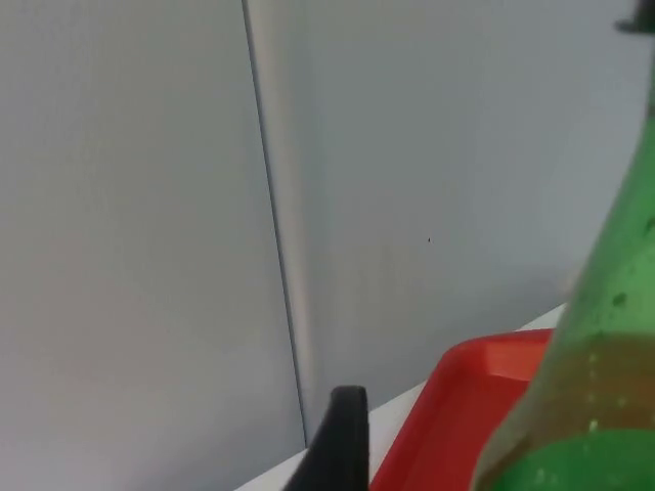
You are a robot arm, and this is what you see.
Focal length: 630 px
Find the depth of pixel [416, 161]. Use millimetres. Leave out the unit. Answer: 378
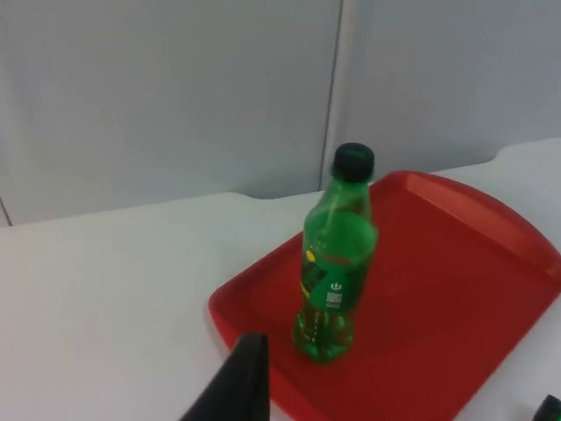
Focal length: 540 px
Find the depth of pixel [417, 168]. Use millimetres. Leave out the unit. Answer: 792
